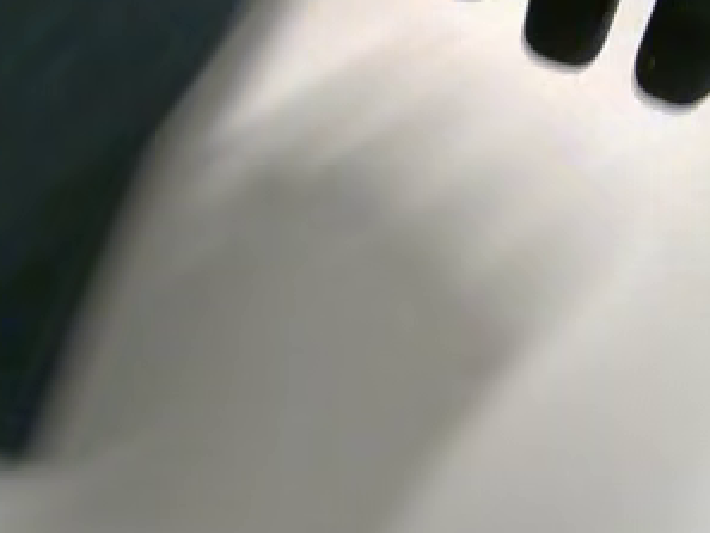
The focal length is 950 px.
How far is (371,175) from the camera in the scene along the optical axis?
0.286 m

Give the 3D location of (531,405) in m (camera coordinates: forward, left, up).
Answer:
(0.269, -0.049, -0.039)

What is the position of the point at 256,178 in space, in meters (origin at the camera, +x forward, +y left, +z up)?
(0.276, 0.029, 0.026)

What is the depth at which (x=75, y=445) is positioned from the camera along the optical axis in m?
0.235

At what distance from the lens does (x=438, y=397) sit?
0.856 feet

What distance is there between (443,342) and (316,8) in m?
0.117

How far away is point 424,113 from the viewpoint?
0.985ft

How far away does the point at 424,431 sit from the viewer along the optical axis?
0.256 metres

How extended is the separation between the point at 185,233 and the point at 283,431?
6.2cm

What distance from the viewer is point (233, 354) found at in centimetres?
25.4

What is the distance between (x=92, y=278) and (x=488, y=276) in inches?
4.50

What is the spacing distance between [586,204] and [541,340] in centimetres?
5.1

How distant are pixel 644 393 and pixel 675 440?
0.016 m

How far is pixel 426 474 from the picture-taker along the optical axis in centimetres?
25.2

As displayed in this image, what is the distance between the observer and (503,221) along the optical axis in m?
0.291

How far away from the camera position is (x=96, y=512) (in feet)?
0.756

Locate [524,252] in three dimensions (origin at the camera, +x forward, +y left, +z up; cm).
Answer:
(28.8, -5.1, 0.4)

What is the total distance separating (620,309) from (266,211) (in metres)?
0.111
